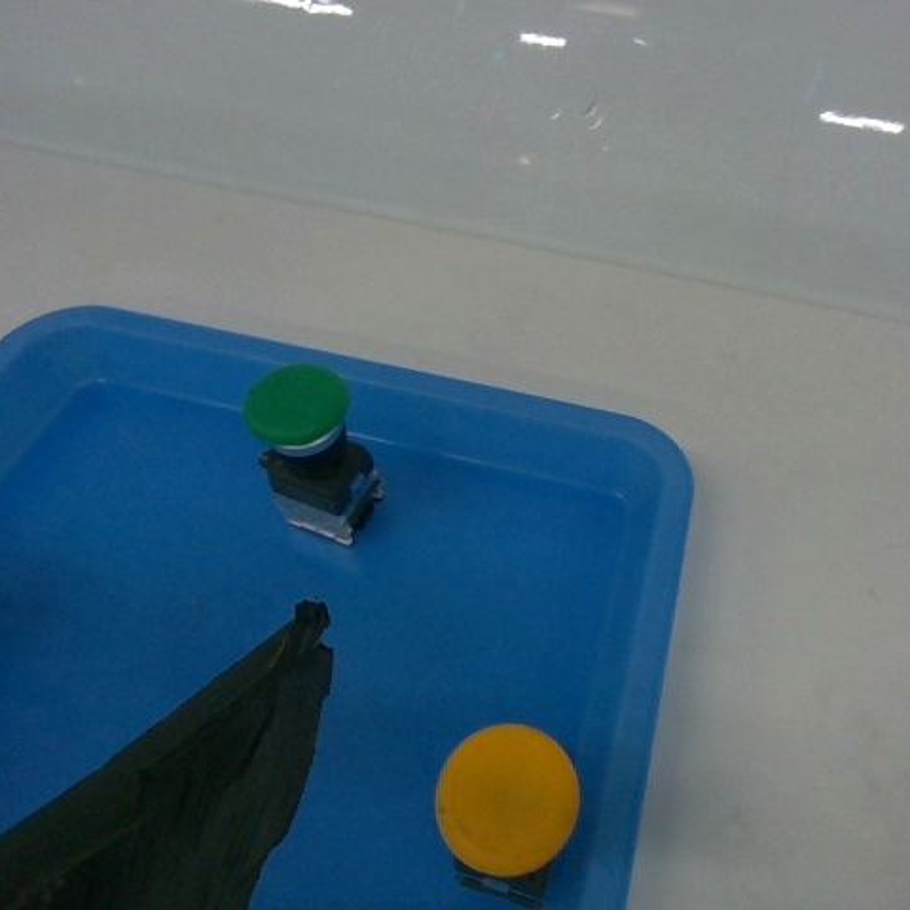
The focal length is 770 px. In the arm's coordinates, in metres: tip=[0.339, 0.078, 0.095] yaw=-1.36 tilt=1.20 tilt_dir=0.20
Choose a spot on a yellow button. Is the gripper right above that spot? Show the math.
Yellow button: pixel (505, 797)
Going straight down, the gripper lands at: (587, 893)
Offset right in the picture ≈ -0.024 m
Offset up in the picture ≈ 0.013 m
Picture right, in the arm's axes = (cos(yaw), sin(yaw)) = (cos(-1.36), sin(-1.36)) = (0.209, -0.978)
Picture up, in the arm's axes = (-sin(yaw), cos(yaw)) = (0.978, 0.209)
Move = offset right × picture right + offset up × picture up = -0.024 × (0.209, -0.978) + 0.013 × (0.978, 0.209) = (0.008, 0.026) m
Goal = tip + move = (0.339, 0.078) + (0.008, 0.026) = (0.347, 0.104) m
Length of the move = √(0.008² + 0.026²) = 0.027 m
Lined up (within 0.02 m)? 0.027 ≥ 0.02, so no
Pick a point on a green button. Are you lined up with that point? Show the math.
Green button: pixel (298, 404)
Going straight down, the gripper lands at: (587, 893)
Offset right in the picture ≈ -0.107 m
Offset up in the picture ≈ 0.146 m
Picture right, in the arm's axes = (cos(yaw), sin(yaw)) = (cos(-1.36), sin(-1.36)) = (0.209, -0.978)
Picture up, in the arm's axes = (-sin(yaw), cos(yaw)) = (0.978, 0.209)
Move = offset right × picture right + offset up × picture up = -0.107 × (0.209, -0.978) + 0.146 × (0.978, 0.209) = (0.120, 0.135) m
Goal = tip + move = (0.339, 0.078) + (0.120, 0.135) = (0.459, 0.213) m
Length of the move = √(0.120² + 0.135²) = 0.181 m
Lined up (within 0.02 m)? 0.181 ≥ 0.02, so no
